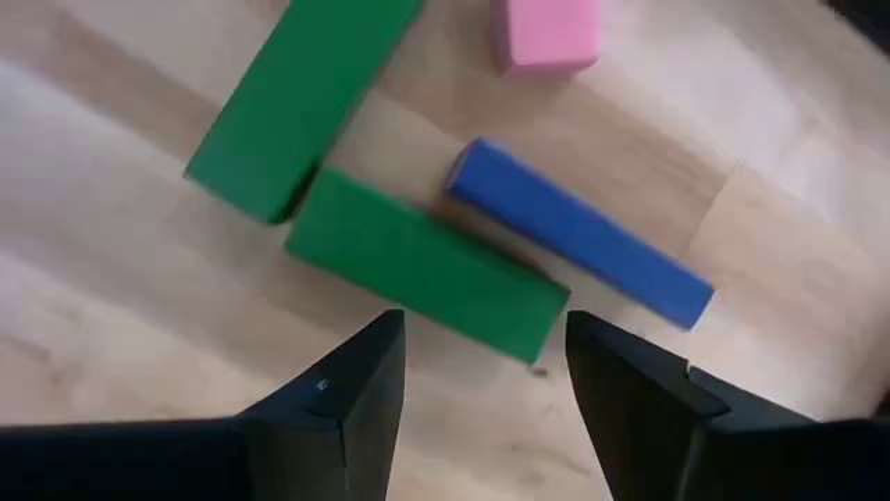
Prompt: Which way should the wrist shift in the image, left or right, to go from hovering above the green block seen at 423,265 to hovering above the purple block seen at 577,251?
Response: Right.

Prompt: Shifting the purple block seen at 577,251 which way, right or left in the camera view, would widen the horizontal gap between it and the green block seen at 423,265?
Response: Right.

